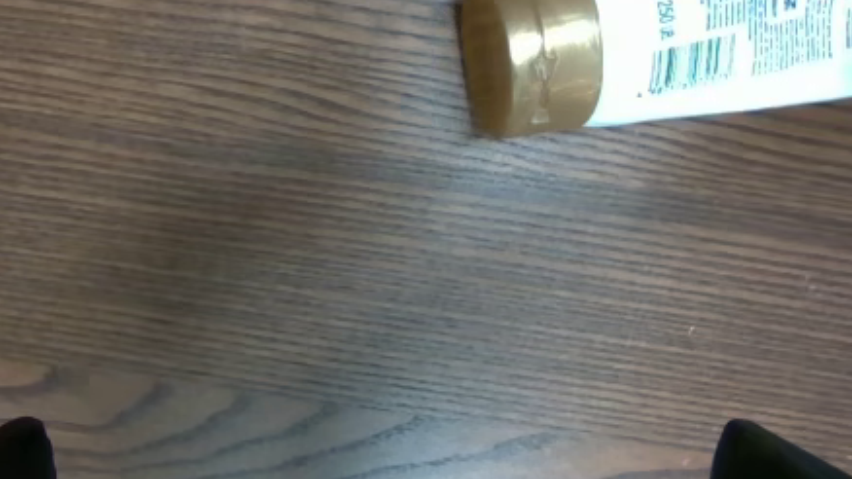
Question: What's the left-right separation from the fingertips to the barcode? Reply in plain English.
Answer: It comes to 87 mm to the right.

Question: In the image from the wrist camera, what shift lines the gripper up on the cap? Reply in plain English.
Answer: 42 mm to the right and 44 mm up, then it's aligned.

Question: How far must I push the gripper forward so the fingertips line up with the cap? Reply in plain English.
Answer: About 97 mm.

Question: How far in the gripper's pointing direction does the barcode lie beyond the fingertips? Reply in plain English.
Answer: Still 103 mm.

Question: Teleop check: in the wrist view, should I jog up or down to line up with the barcode, and how far? Reply in plain English.
Answer: Target offset 38 mm up.

